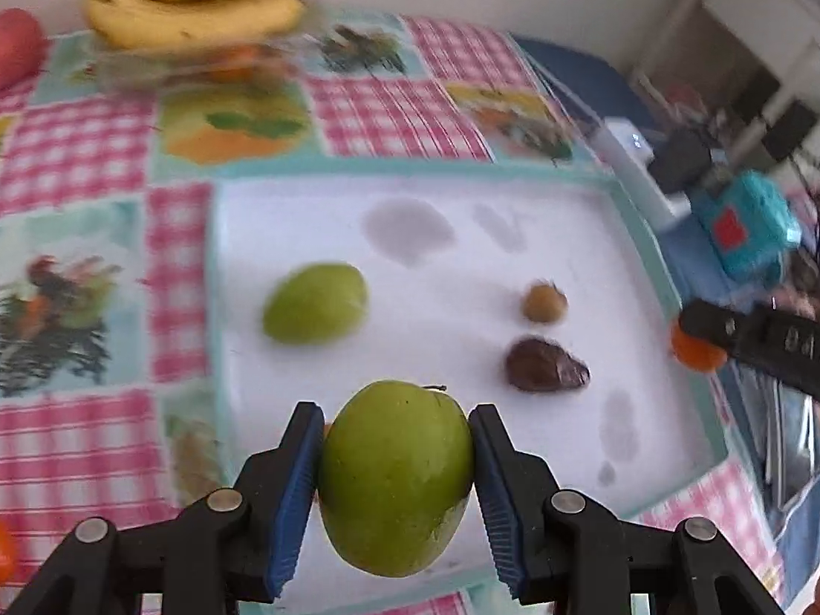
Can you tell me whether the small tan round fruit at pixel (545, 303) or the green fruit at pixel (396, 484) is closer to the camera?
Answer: the green fruit
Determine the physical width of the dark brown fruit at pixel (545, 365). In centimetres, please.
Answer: about 2.8 cm
